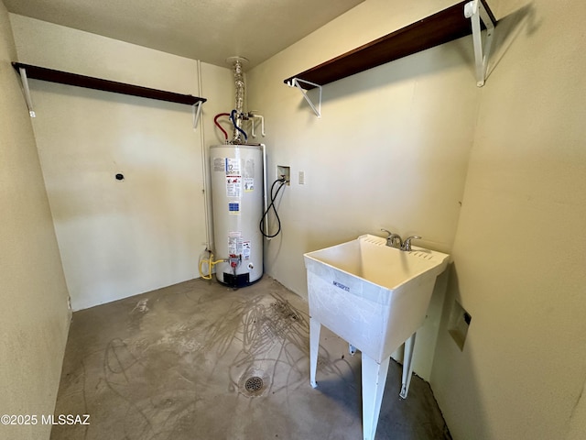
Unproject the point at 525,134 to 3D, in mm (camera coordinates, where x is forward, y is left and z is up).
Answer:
(839, -843, 311)

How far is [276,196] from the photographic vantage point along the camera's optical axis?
258 centimetres

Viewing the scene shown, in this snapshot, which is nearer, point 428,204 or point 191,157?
point 428,204

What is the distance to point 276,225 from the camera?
2.65m

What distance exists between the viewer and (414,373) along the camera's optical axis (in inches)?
61.5

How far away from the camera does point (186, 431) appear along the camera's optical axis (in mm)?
1199

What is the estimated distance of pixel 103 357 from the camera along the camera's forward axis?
1.66m

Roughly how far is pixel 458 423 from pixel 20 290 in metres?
2.18

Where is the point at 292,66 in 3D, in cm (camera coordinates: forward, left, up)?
(213, 0, 142)

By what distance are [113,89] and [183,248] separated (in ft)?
5.39

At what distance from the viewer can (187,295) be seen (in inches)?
97.1

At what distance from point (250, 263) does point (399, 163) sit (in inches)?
72.4

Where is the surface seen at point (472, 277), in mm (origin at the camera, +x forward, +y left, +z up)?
(1093, -851, -271)

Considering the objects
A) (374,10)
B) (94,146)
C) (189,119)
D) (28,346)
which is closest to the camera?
(28,346)

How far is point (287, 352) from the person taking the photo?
1.71m

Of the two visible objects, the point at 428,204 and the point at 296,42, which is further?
the point at 296,42

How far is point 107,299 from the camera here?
2.31 m

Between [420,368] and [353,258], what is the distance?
0.83 metres

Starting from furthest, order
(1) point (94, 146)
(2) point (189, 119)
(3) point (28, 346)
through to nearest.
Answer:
1. (2) point (189, 119)
2. (1) point (94, 146)
3. (3) point (28, 346)

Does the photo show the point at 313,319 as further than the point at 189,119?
No

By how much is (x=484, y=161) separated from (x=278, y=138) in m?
1.81

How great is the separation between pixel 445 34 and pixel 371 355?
158 cm

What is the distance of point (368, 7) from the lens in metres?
1.50
